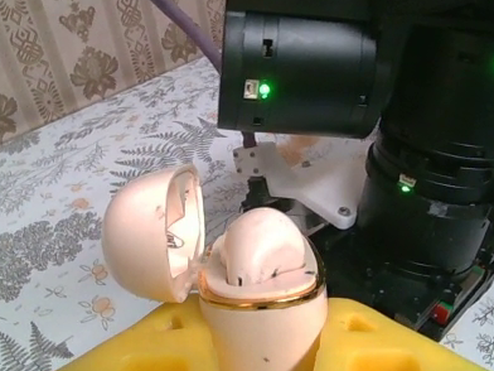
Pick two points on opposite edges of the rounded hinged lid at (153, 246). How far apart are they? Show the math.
Physical size ≈ 2.1 cm
Edges: (153, 173), (153, 299)
Size in the image = 299 − 173 = 126 px
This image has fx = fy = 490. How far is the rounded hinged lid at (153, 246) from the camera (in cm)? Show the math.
Depth = focal length × physical size ÷ size in the image = 490 × 2.1 ÷ 126 = 8.2 cm
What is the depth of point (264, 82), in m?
0.168
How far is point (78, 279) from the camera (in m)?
0.380
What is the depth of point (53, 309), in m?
0.357
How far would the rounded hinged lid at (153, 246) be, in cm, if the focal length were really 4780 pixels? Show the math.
Depth = focal length × physical size ÷ size in the image = 4780 × 2.1 ÷ 126 = 79.7 cm
